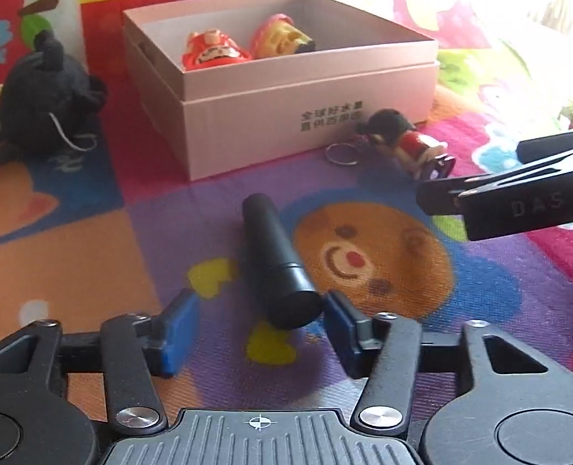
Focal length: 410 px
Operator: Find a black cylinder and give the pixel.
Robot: column 278, row 264
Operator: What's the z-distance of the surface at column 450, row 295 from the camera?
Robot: 18.6 cm
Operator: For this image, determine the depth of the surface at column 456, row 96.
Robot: 35.7 cm
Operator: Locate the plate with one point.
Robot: I can't tell, because I don't see any plate.
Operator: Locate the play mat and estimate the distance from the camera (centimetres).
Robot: column 48, row 253, 19.0 cm
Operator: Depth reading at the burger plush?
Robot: There isn't a burger plush in this view.
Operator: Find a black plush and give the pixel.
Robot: column 48, row 93
